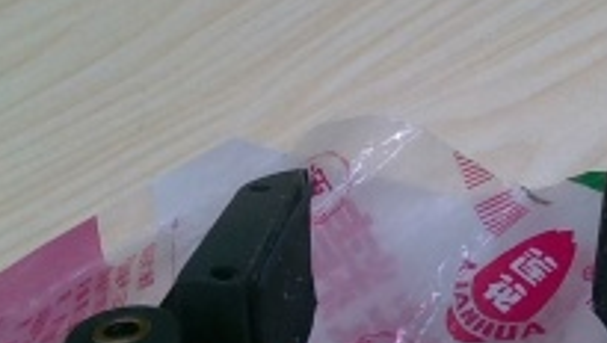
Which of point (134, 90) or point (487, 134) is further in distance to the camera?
point (134, 90)

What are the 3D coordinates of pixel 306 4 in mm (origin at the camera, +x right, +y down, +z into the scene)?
(2, -56, 226)

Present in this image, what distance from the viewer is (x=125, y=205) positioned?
19.2 centimetres

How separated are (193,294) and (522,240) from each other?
6.7 cm

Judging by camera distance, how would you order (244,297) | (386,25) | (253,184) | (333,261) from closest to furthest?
1. (244,297)
2. (253,184)
3. (333,261)
4. (386,25)

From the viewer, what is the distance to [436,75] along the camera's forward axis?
19.6 cm

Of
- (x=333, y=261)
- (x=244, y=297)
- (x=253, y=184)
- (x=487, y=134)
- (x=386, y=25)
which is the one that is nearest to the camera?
(x=244, y=297)

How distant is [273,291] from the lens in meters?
0.083

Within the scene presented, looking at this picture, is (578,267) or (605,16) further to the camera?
(605,16)

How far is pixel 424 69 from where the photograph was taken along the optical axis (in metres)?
0.198

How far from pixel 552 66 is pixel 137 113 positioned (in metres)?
0.128

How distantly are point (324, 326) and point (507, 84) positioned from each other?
0.106 metres

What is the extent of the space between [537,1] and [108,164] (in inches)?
5.65

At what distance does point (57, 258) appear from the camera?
0.155 meters

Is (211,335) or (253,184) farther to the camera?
(253,184)

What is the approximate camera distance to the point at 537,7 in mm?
204

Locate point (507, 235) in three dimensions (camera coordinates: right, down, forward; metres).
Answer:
(0.039, 0.012, 0.119)

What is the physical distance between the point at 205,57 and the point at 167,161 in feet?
0.136

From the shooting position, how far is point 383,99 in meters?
0.195

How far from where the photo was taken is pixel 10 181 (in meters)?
0.207

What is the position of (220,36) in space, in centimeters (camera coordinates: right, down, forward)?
(-2.6, -4.4, 22.5)

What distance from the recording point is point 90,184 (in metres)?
0.199

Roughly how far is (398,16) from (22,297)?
0.449 feet
